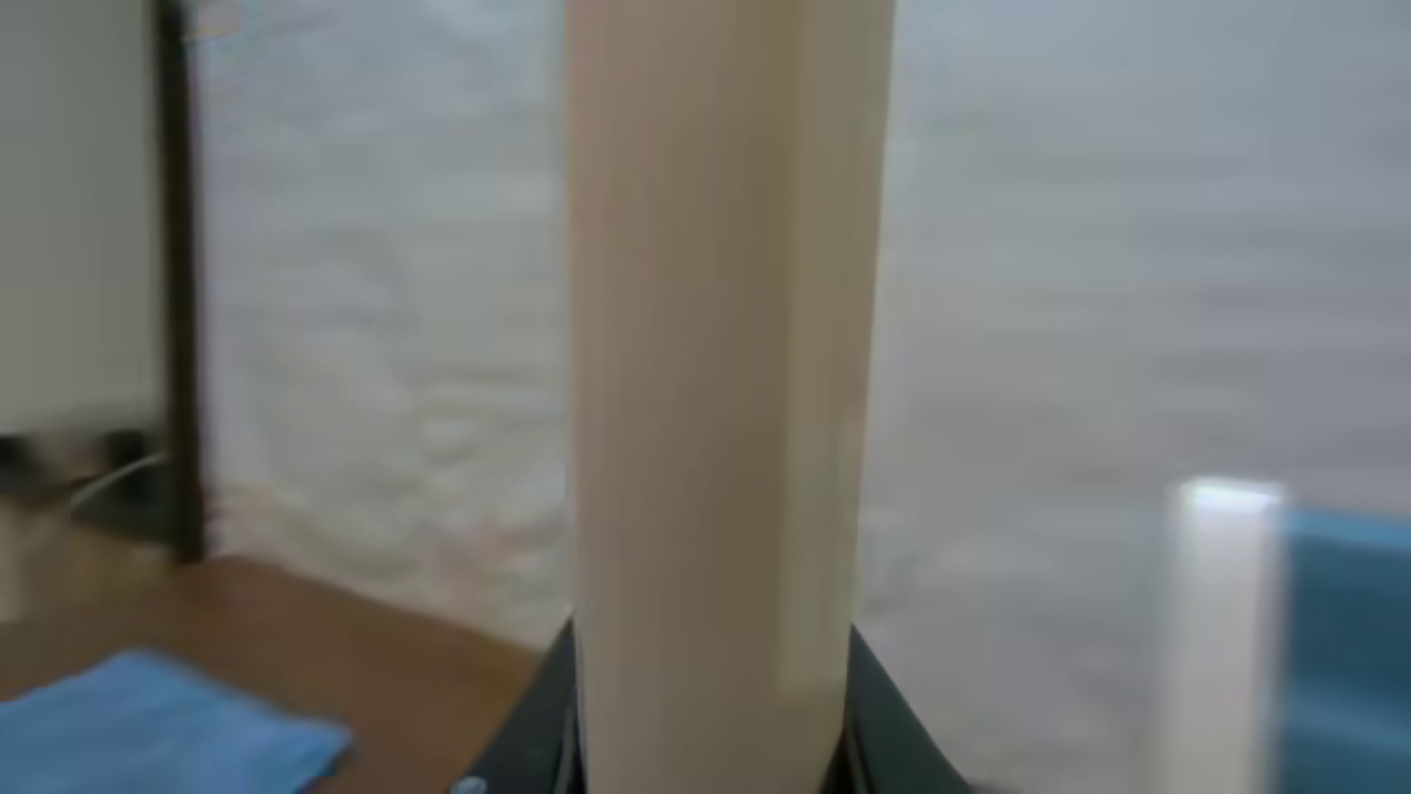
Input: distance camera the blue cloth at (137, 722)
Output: 560 mm from the camera.
